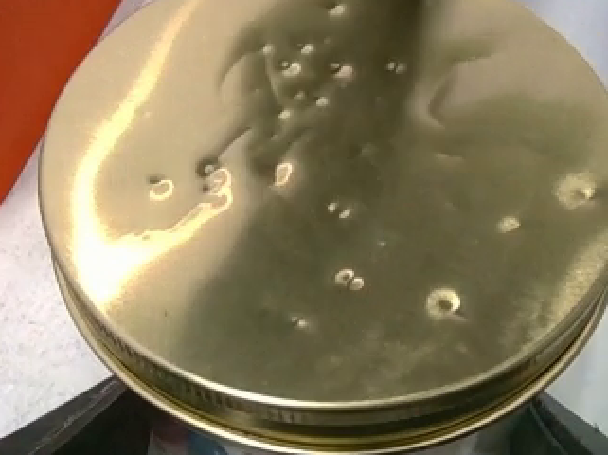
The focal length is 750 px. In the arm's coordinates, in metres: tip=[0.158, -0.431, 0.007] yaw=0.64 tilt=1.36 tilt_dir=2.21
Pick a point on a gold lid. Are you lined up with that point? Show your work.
Gold lid: at (336, 177)
Where the gripper would land if lowered straight down: (325, 403)
Error right in the image ≈ 0.000 m
Error up in the image ≈ 0.007 m
Image right, in the arm's axes = (cos(yaw), sin(yaw)) = (cos(0.64), sin(0.64)) = (0.802, 0.597)
Image up, in the arm's axes = (-sin(yaw), cos(yaw)) = (-0.597, 0.802)
Move = error right × image right + error up × image up = 0.000 × (0.802, 0.597) + 0.007 × (-0.597, 0.802) = (-0.004, 0.006) m
Goal = tip + move = (0.158, -0.431) + (-0.004, 0.006) = (0.154, -0.425) m
Length of the move = √((-0.004)² + 0.006²) = 0.007 m
Lined up (within 0.02 m)? 0.007 < 0.02, so yes
